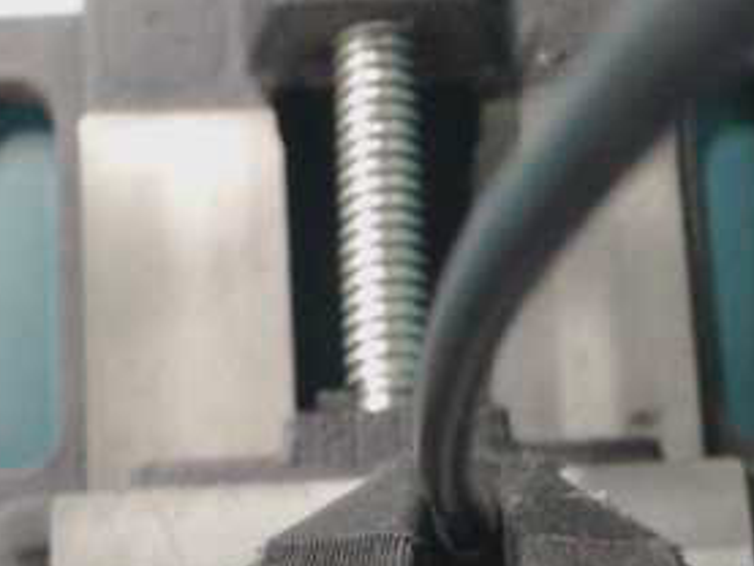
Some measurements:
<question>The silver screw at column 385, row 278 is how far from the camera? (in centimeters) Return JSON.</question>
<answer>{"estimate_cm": 27.1}</answer>
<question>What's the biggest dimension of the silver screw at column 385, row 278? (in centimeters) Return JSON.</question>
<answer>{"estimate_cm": 6.3}</answer>
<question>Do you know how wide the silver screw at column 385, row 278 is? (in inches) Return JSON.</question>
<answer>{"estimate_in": 0.5}</answer>
